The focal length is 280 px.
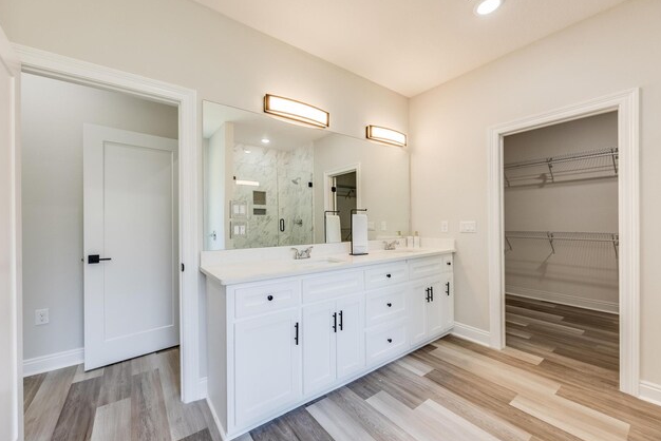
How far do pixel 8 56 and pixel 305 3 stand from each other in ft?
5.12

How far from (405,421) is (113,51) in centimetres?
271

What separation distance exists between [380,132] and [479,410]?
95.4 inches

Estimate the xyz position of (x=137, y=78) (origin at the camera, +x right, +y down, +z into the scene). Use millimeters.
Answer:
(-1138, -839, 1644)

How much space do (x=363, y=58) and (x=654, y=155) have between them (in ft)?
7.04

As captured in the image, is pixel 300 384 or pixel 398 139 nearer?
pixel 300 384

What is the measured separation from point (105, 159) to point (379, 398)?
2.75m

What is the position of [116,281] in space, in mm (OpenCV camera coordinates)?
(-1780, 504, 2321)

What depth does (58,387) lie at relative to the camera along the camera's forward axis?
1949 millimetres

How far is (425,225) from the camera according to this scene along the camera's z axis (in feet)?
10.2

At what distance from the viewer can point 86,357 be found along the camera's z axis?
7.08 feet

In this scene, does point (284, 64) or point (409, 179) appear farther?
point (409, 179)

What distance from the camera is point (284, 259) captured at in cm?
219

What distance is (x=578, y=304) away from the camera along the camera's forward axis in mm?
3614

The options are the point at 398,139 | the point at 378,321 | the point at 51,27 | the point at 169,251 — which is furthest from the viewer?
the point at 398,139

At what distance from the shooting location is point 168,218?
2.59 meters

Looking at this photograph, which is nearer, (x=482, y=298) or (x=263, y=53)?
(x=263, y=53)

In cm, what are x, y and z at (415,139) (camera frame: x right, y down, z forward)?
(97, -92, 320)

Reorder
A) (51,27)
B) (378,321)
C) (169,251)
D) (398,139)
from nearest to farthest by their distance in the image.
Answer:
(51,27)
(378,321)
(169,251)
(398,139)

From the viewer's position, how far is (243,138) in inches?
81.3

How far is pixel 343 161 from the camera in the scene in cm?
265

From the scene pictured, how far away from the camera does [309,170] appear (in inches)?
96.0

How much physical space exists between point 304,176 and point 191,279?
1.18m
